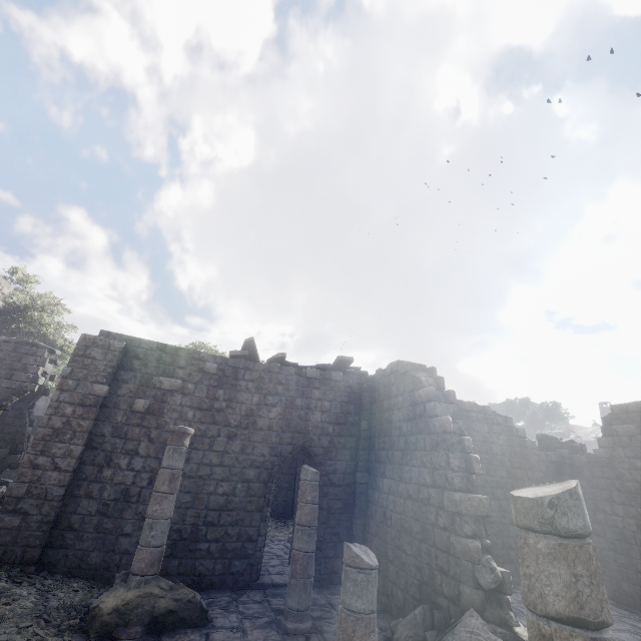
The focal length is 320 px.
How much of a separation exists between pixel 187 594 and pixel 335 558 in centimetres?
517

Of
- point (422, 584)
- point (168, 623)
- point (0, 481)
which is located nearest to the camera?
point (168, 623)

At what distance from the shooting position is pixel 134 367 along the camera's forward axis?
10.8 meters

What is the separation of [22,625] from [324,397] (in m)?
9.02

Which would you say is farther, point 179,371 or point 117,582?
point 179,371

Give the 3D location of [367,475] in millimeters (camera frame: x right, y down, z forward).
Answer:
(1643, 5458, 11305)

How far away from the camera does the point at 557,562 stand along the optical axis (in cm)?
227

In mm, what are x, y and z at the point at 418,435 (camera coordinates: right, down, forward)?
(2723, 3198, 8938)

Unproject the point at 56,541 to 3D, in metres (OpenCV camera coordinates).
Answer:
(-7.21, 6.03, 8.76)

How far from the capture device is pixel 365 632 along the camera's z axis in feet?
14.9

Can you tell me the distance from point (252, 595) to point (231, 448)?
401 cm

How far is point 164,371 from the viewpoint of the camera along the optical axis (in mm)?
11094

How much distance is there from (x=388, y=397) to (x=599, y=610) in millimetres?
9160

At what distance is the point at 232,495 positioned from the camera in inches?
407

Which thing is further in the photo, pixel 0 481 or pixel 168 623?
pixel 0 481

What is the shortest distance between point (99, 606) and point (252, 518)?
4.53 metres

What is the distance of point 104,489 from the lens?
9.41m

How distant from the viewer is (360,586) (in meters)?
4.77

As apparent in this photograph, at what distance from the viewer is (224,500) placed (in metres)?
10.2

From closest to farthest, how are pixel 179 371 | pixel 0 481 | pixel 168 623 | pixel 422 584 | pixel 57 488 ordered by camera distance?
pixel 168 623 → pixel 422 584 → pixel 57 488 → pixel 179 371 → pixel 0 481

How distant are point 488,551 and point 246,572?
705 centimetres

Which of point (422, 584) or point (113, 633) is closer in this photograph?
point (113, 633)

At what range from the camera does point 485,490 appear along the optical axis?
12906 mm
